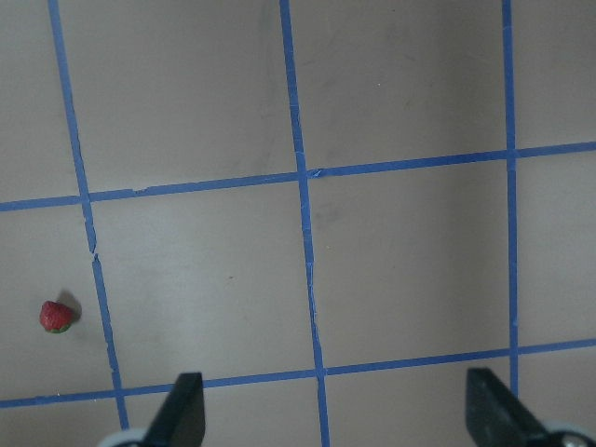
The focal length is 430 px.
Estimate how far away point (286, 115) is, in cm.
47.2
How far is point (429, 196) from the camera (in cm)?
49.1
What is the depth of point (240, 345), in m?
0.52
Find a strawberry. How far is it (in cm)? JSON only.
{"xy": [57, 317], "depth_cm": 47.8}
